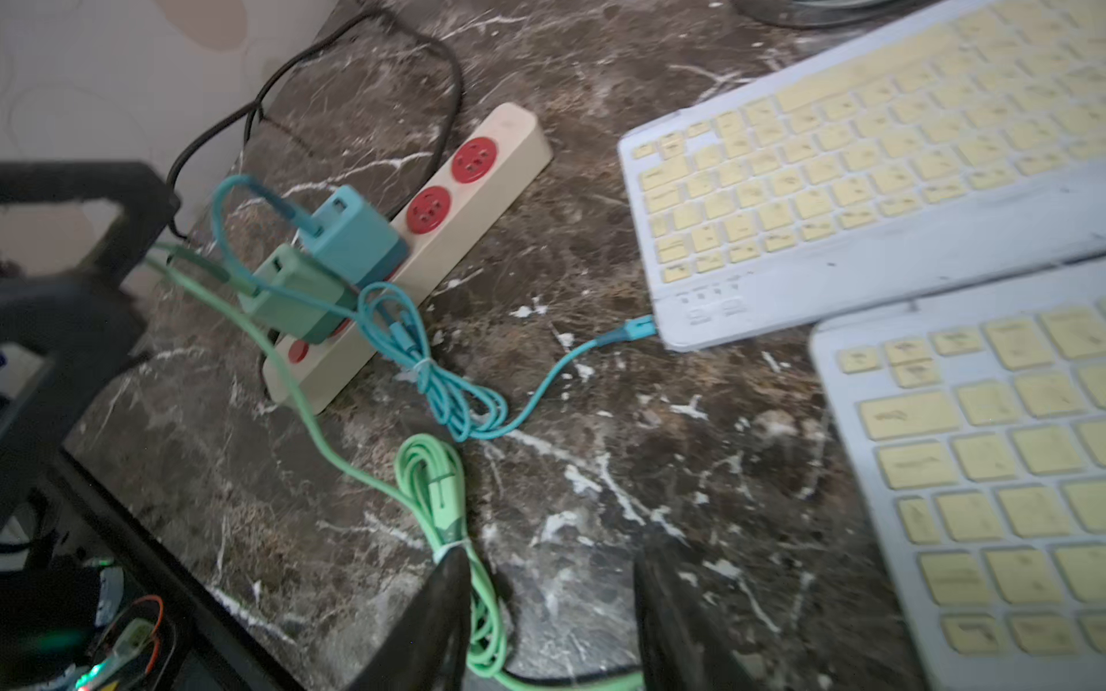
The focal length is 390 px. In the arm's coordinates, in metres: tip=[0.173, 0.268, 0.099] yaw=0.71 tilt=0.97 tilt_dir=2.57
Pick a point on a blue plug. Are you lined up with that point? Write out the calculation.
Blue plug: pixel (639, 328)
Spot straight below the gripper: (631, 555)
Offset right in the image ≈ 0.013 m
Offset up in the image ≈ 0.098 m
Image right, in the arm's axes = (cos(yaw), sin(yaw)) = (cos(0.71), sin(0.71)) = (0.758, 0.652)
Image up, in the arm's axes = (-sin(yaw), cos(yaw)) = (-0.652, 0.758)
Move = offset right * image right + offset up * image up = 0.013 * (0.758, 0.652) + 0.098 * (-0.652, 0.758) = (-0.054, 0.083) m
Goal = tip + move = (0.173, 0.268) + (-0.054, 0.083) = (0.119, 0.351) m
Length of the move = sqrt((-0.054)^2 + 0.083^2) = 0.099 m
Lined up (within 0.02 m)? 0.099 >= 0.02, so no
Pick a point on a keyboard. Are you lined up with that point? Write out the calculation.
Keyboard: pixel (837, 150)
Spot straight below the gripper: (631, 555)
Offset right in the image ≈ 0.121 m
Offset up in the image ≈ 0.177 m
Image right, in the arm's axes = (cos(yaw), sin(yaw)) = (cos(0.71), sin(0.71)) = (0.758, 0.652)
Image up, in the arm's axes = (-sin(yaw), cos(yaw)) = (-0.652, 0.758)
Move = offset right * image right + offset up * image up = 0.121 * (0.758, 0.652) + 0.177 * (-0.652, 0.758) = (-0.024, 0.213) m
Goal = tip + move = (0.173, 0.268) + (-0.024, 0.213) = (0.149, 0.481) m
Length of the move = sqrt((-0.024)^2 + 0.213^2) = 0.214 m
Lined up (within 0.02 m)? 0.214 >= 0.02, so no
